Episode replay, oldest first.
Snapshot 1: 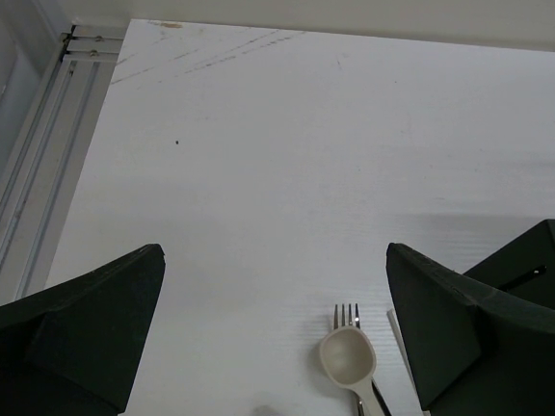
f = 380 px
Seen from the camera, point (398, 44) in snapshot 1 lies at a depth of 0.540 metres.
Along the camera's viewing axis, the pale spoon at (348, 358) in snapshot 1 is 0.324 metres out.
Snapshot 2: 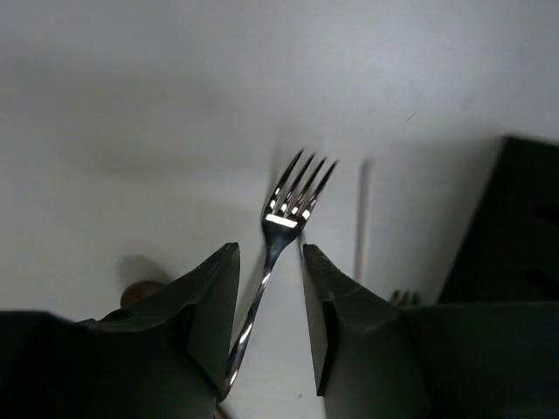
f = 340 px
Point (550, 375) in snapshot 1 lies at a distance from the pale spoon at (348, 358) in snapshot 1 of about 0.290 metres.
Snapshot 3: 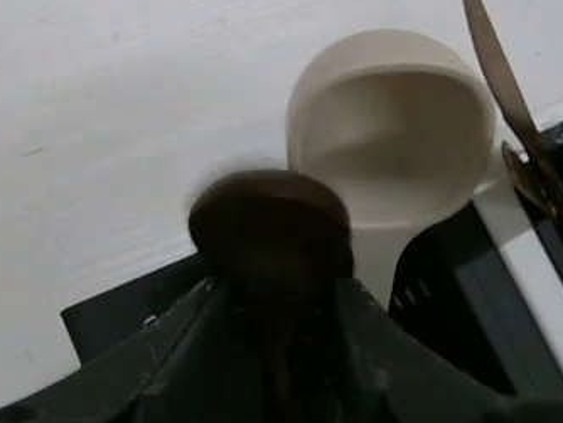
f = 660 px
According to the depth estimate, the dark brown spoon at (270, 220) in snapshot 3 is 0.133 metres from the camera.
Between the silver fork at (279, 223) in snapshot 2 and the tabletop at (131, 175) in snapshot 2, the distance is 0.085 metres.
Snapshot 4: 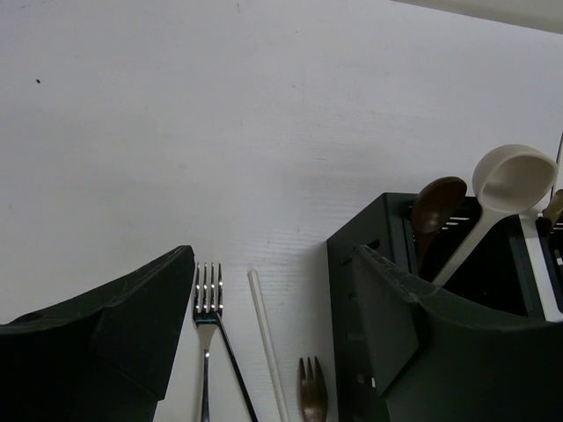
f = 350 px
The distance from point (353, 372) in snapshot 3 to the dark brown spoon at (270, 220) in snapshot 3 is 0.051 metres.
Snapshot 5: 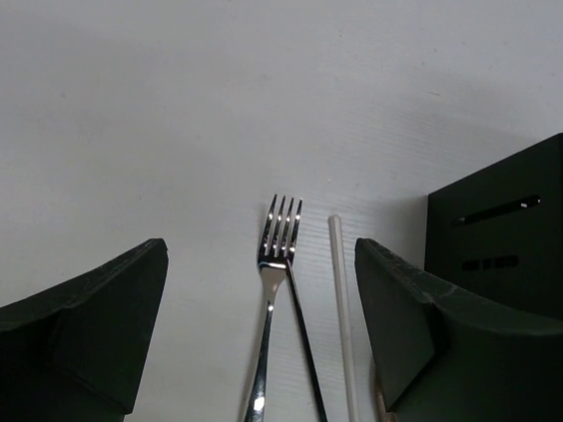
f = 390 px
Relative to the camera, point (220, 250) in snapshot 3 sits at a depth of 0.137 metres.
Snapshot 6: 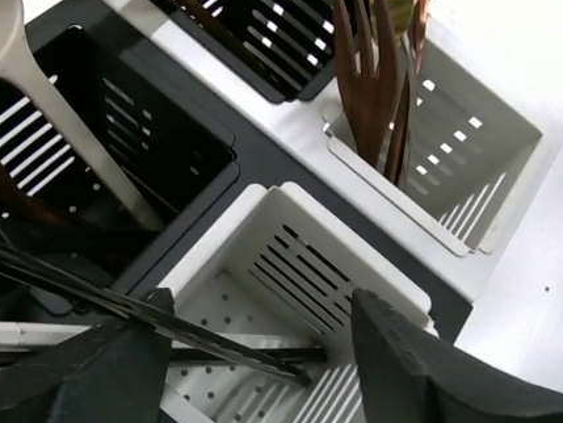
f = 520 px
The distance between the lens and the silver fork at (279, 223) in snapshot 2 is 0.198 metres.
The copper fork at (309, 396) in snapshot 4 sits 0.297 metres from the camera.
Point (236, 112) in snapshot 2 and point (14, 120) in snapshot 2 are 0.108 metres apart.
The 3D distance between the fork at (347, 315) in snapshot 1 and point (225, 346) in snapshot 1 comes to 0.114 metres.
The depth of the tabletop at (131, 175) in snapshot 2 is 0.181 metres.
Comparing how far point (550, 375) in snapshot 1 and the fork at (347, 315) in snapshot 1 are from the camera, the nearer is point (550, 375) in snapshot 1.
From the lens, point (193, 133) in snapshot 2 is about 0.176 metres away.
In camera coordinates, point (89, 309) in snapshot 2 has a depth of 0.209 metres.
